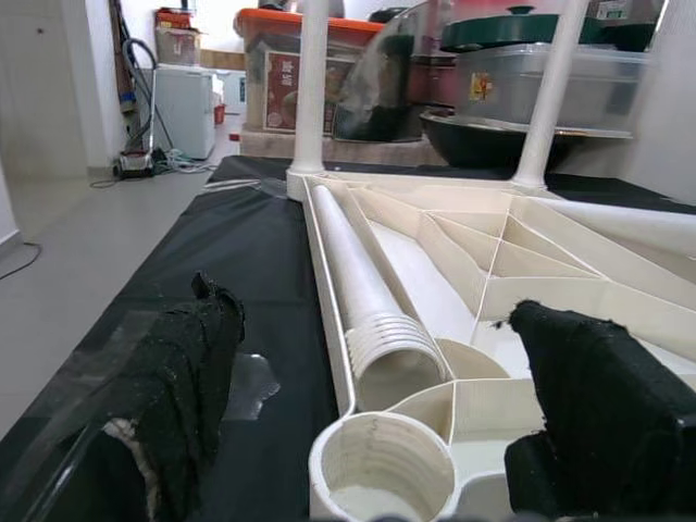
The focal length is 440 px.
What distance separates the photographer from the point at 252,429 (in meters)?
0.221

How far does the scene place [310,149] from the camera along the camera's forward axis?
60.5 cm

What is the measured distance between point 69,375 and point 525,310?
0.254 metres

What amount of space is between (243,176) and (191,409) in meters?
0.659

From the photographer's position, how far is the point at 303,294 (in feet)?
1.170

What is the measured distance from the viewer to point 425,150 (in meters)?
1.188

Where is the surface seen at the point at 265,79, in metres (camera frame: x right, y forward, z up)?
(-0.213, 1.106, 0.450)

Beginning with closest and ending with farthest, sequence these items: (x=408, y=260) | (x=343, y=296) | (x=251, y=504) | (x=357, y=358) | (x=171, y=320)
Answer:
(x=171, y=320), (x=251, y=504), (x=357, y=358), (x=343, y=296), (x=408, y=260)

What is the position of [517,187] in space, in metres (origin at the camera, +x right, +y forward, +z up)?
(0.247, 0.654, 0.106)

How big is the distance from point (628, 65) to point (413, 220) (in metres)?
0.634

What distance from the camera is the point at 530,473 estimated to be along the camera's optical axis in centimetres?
8.7

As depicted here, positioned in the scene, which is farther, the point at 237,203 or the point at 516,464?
the point at 237,203

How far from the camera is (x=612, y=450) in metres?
0.070

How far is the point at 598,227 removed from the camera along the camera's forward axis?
0.483m

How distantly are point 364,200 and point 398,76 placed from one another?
2.447ft

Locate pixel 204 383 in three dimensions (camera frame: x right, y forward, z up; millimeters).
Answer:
(-25, 77, -22)

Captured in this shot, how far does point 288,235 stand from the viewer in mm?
472

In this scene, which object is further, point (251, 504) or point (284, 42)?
point (284, 42)

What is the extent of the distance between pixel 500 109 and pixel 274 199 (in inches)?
21.33

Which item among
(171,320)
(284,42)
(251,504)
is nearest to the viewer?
(171,320)

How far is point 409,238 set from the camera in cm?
49.5

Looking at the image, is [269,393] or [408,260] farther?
[408,260]

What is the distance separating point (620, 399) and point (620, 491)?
1.4 cm
